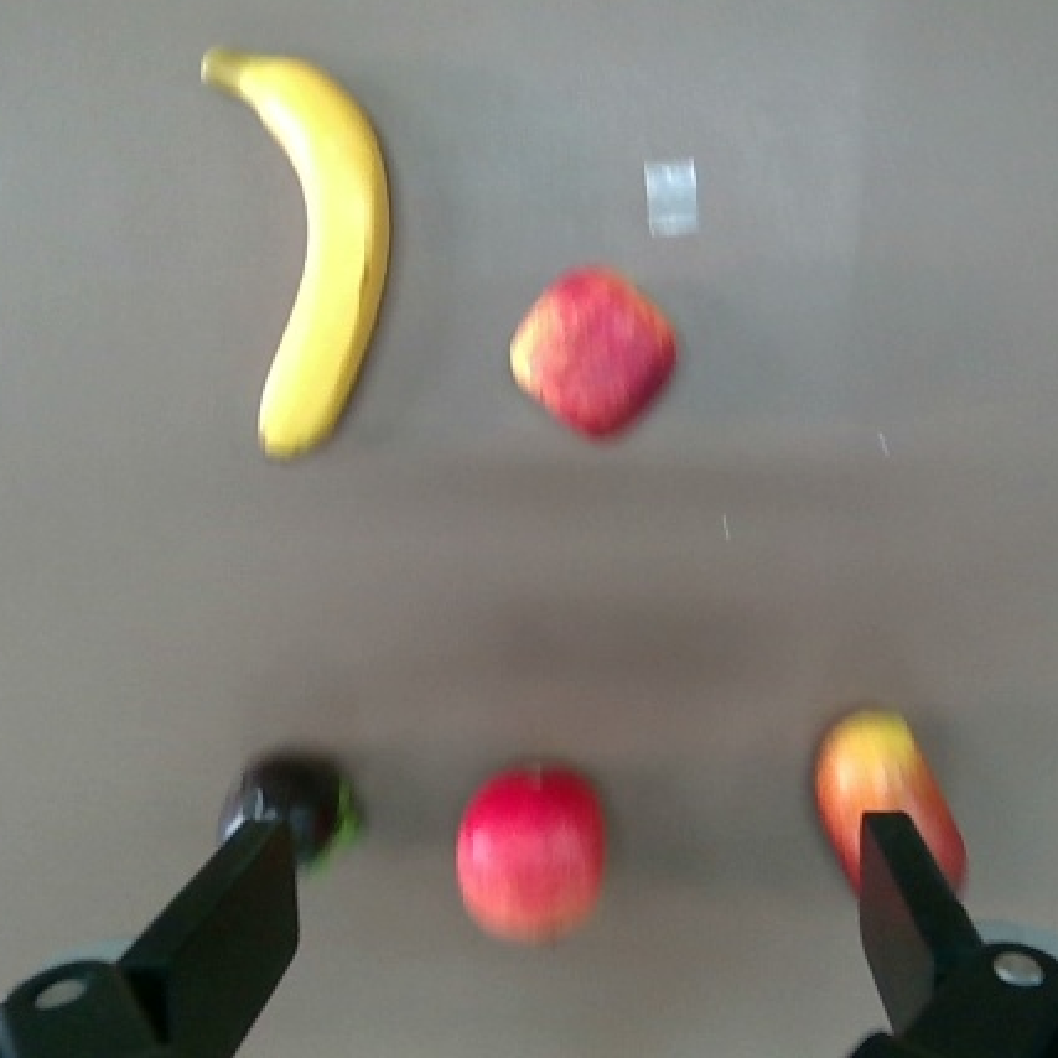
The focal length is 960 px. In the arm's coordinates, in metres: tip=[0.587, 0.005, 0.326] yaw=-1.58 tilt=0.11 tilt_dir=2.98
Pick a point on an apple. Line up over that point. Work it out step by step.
Apple: pixel (590, 353)
Going straight down, the gripper lands at: (634, 467)
Error right in the image ~ -0.018 m
Error up in the image ~ 0.062 m
Image right, in the arm's axes = (cos(yaw), sin(yaw)) = (cos(-1.58), sin(-1.58)) = (-0.009, -1.000)
Image up, in the arm's axes = (-sin(yaw), cos(yaw)) = (1.000, -0.009)
Move = error right * image right + error up * image up = -0.018 * (-0.009, -1.000) + 0.062 * (1.000, -0.009) = (0.062, 0.017) m
Goal = tip + move = (0.587, 0.005) + (0.062, 0.017) = (0.649, 0.022) m
Length of the move = sqrt(0.062**2 + 0.017**2) = 0.064 m
Already lined up (within 0.02 m)? 0.064 >= 0.02, so no
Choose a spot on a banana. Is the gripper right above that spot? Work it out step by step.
Banana: pixel (328, 244)
Going straight down, the gripper lands at: (634, 467)
Error right in the image ~ -0.138 m
Error up in the image ~ 0.113 m
Image right, in the arm's axes = (cos(yaw), sin(yaw)) = (cos(-1.58), sin(-1.58)) = (-0.009, -1.000)
Image up, in the arm's axes = (-sin(yaw), cos(yaw)) = (1.000, -0.009)
Move = error right * image right + error up * image up = -0.138 * (-0.009, -1.000) + 0.113 * (1.000, -0.009) = (0.114, 0.137) m
Goal = tip + move = (0.587, 0.005) + (0.114, 0.137) = (0.701, 0.142) m
Length of the move = sqrt(0.114**2 + 0.137**2) = 0.178 m
Lined up (within 0.02 m)? 0.178 >= 0.02, so no
